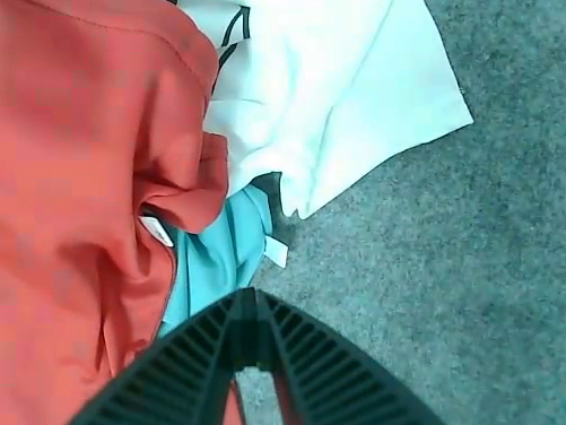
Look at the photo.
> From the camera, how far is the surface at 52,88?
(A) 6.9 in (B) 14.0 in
(A) 6.9 in
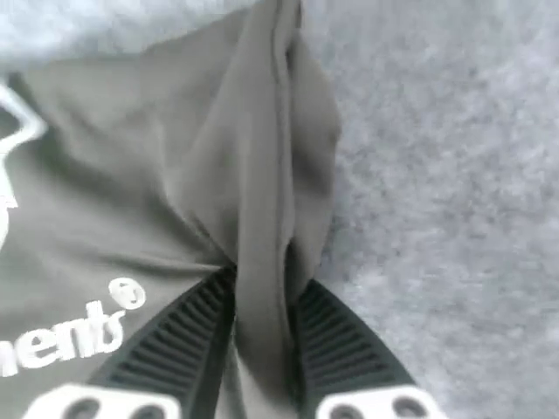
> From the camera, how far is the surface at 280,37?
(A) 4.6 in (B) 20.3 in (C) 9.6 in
(A) 4.6 in
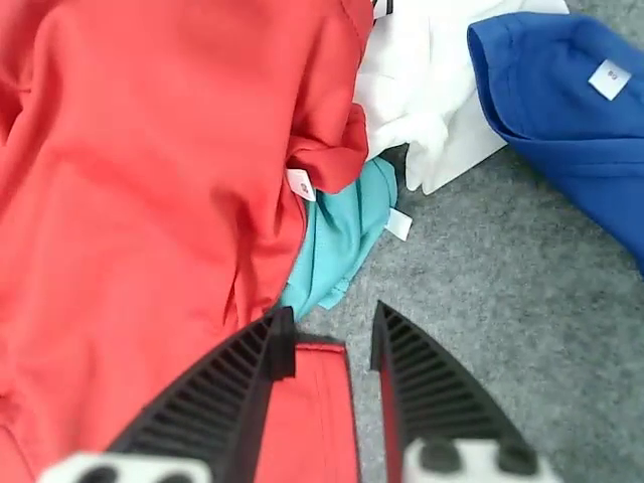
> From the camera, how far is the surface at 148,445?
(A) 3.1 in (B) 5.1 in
(A) 3.1 in
